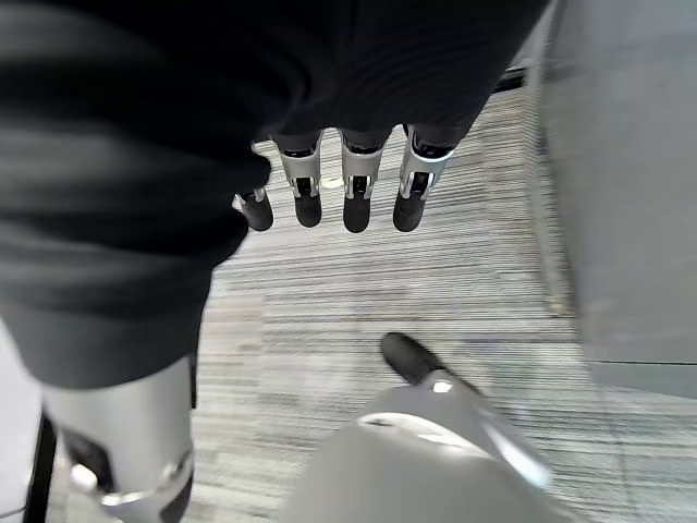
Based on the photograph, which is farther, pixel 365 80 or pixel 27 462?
pixel 27 462

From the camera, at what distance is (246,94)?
5.2 cm

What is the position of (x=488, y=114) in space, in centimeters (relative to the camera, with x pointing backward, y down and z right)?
(-66.2, -31.3, 30.1)

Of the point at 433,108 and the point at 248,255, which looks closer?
the point at 433,108

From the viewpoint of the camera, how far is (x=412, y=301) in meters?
0.655

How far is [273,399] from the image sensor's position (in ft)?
2.382

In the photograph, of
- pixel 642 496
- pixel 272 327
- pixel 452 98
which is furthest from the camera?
pixel 272 327

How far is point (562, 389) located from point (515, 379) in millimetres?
66

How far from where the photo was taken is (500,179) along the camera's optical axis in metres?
0.633

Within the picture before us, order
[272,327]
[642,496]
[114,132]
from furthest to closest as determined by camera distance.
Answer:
1. [272,327]
2. [642,496]
3. [114,132]

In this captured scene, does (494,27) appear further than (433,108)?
No

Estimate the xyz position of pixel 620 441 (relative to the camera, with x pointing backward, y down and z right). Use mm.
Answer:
(-505, 242, 427)

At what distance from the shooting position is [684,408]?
481 mm

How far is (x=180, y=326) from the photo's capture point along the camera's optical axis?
6.5 centimetres

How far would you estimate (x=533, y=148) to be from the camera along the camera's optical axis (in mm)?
599

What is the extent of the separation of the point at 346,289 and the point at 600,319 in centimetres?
41.4

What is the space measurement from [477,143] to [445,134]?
64.1 cm

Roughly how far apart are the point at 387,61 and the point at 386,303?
61.7cm

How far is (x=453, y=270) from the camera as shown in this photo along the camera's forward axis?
2.080 feet

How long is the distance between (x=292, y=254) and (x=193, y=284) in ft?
2.334

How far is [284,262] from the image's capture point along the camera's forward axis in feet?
2.537

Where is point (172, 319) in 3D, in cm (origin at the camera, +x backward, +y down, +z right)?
(-6.3, 0.8, -2.9)

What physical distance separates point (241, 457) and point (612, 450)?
2.170ft
